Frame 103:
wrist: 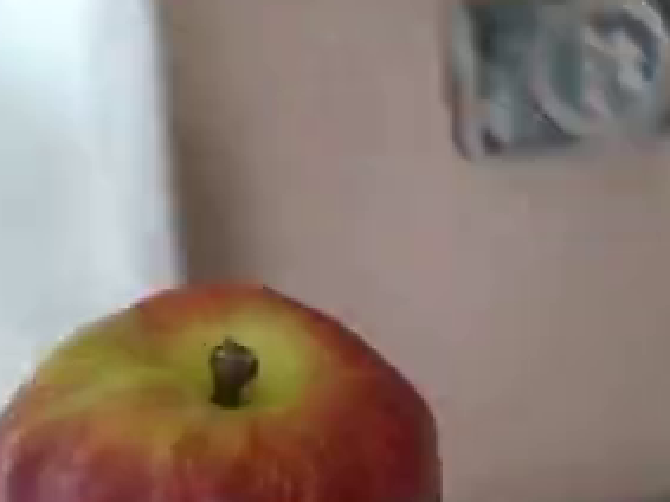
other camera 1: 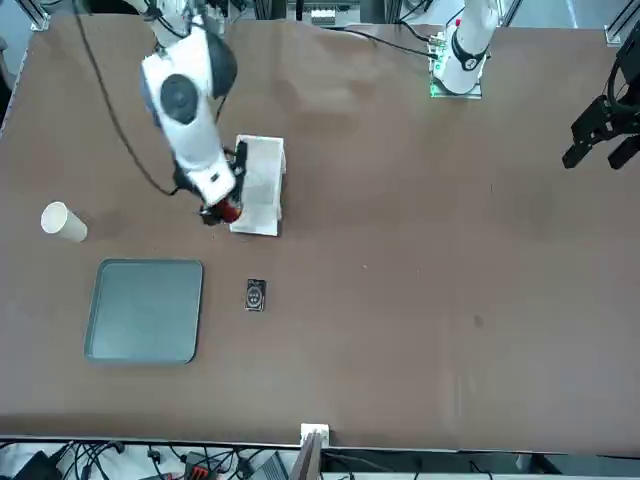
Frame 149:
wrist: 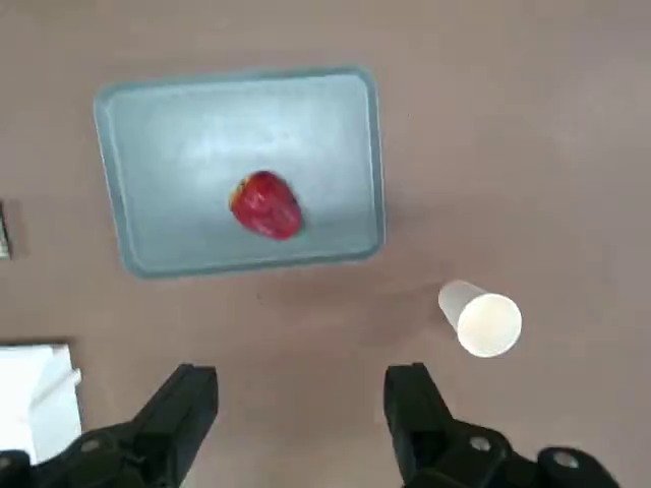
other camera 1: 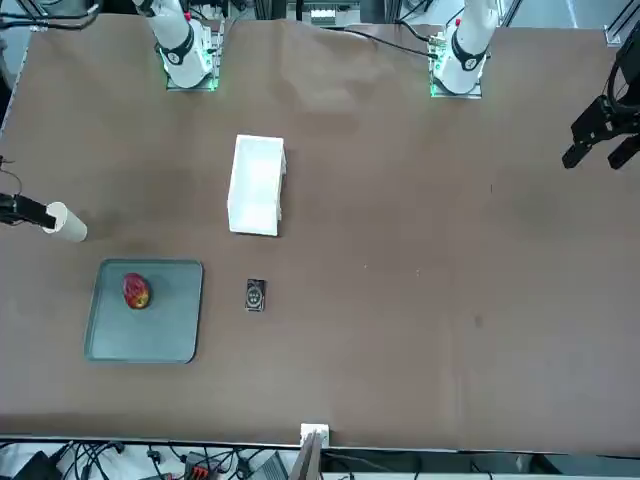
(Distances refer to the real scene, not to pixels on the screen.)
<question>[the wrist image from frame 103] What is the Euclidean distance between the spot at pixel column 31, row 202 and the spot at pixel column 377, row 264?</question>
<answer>Looks like 133 millimeters.</answer>
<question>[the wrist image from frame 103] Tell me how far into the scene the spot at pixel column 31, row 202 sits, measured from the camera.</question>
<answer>Depth: 344 millimeters.</answer>
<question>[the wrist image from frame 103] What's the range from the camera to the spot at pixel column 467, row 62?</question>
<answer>Somewhere near 329 millimeters.</answer>
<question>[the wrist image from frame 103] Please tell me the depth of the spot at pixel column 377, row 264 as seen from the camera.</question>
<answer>Looks like 355 millimeters.</answer>
